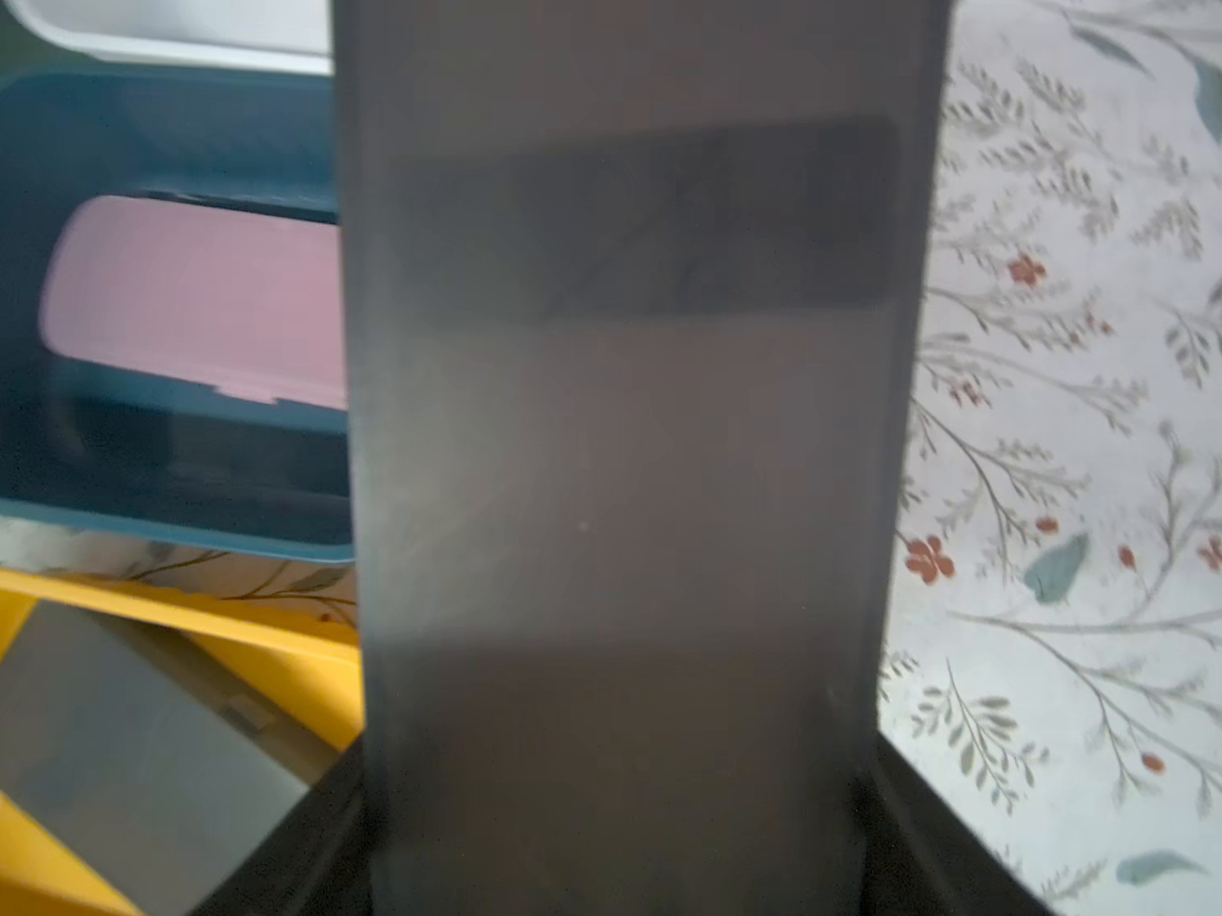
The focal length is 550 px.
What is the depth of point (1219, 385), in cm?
22.8
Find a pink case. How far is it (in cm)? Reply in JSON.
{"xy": [184, 290], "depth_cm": 24.7}
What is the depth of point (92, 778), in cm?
20.7
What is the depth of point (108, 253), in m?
0.254
